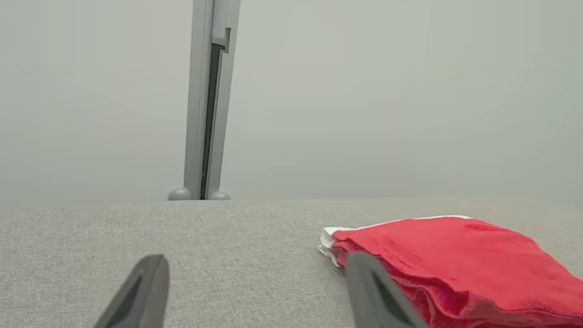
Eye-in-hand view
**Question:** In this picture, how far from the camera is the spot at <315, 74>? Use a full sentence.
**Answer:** Measured from the camera, the spot at <315, 74> is 750 mm away.

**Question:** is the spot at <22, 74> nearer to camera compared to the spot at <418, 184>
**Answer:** yes

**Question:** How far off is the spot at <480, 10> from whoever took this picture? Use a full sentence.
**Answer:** By my estimate, the spot at <480, 10> is 801 mm from the camera.

